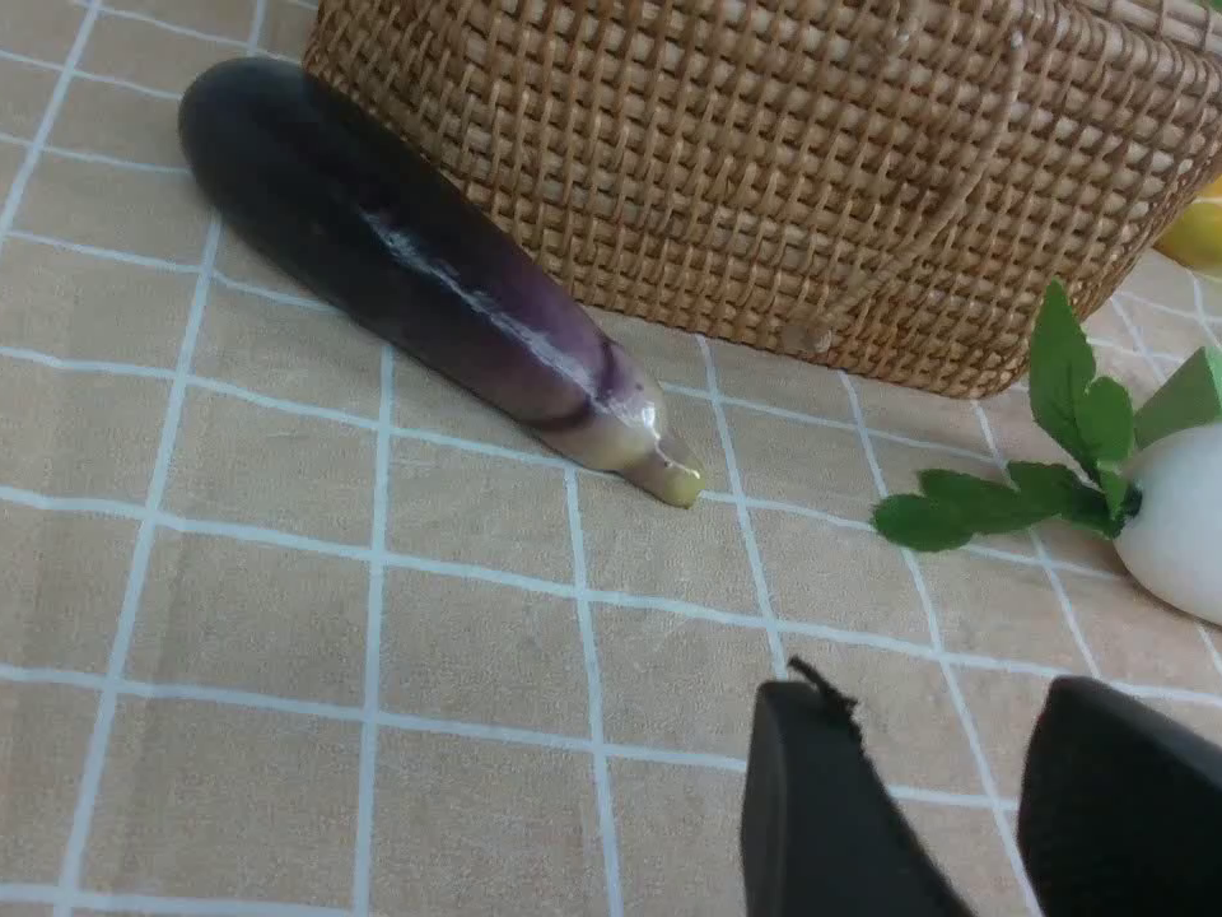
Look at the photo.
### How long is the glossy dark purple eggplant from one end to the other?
approximately 15.7 cm

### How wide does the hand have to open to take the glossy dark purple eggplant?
approximately 4.0 cm

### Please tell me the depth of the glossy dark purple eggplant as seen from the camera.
approximately 27.8 cm

